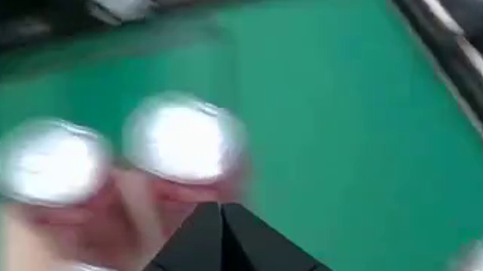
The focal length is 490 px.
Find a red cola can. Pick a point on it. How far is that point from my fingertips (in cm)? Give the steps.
Where the fingertips would meet: pixel (222, 224), depth ≈ 10.9 cm
Red cola can: pixel (54, 174), depth ≈ 27.1 cm
Ahead = object depth - fingertip depth = 27.1 - 10.9 = 16.2 cm
Right of the fingertips ≈ -7.7 cm
Down from the fingertips ≈ 0.0 cm
Distance = √(ahead² + right² + down²) = √(16.2² + (-7.7)² + 0.0²) = 17.9 cm
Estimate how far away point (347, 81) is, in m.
0.495
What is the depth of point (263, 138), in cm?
46.8
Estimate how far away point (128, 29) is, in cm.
57.5
